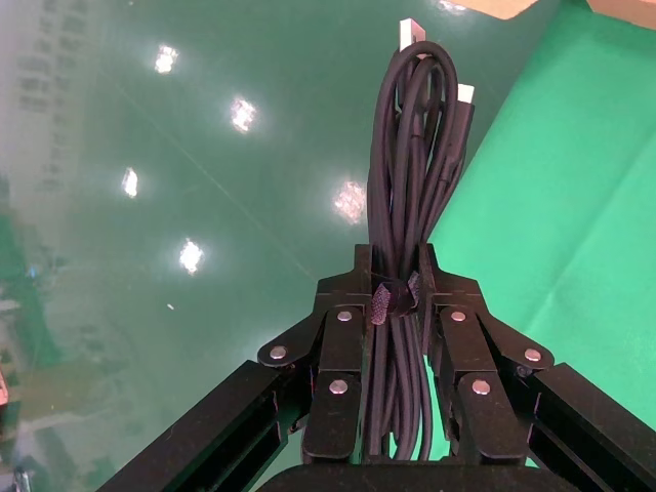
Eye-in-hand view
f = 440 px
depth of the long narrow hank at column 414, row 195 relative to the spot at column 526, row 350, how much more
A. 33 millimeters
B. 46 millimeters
B
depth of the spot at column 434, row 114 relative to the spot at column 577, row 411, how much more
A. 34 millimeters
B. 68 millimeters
B
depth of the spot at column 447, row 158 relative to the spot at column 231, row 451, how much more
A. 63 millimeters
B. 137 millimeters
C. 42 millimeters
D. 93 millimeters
A
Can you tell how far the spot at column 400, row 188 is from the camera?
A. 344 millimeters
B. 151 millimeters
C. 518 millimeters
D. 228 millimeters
B
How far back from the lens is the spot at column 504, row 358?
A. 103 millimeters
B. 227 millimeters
A
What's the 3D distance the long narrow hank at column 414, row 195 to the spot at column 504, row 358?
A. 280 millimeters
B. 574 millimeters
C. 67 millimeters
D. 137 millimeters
C
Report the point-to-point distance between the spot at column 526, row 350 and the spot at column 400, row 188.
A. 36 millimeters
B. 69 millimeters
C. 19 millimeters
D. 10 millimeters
B
